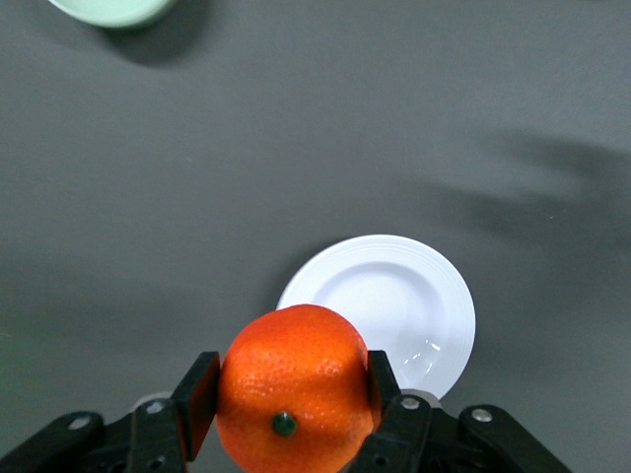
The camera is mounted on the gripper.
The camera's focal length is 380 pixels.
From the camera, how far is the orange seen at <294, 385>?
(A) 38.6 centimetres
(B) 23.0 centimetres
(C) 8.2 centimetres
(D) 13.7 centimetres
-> (D)
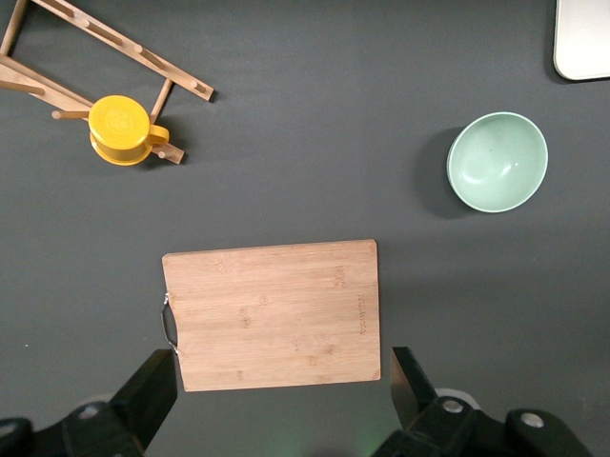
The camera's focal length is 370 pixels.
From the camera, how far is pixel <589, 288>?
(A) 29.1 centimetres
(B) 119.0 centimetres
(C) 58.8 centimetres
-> (C)
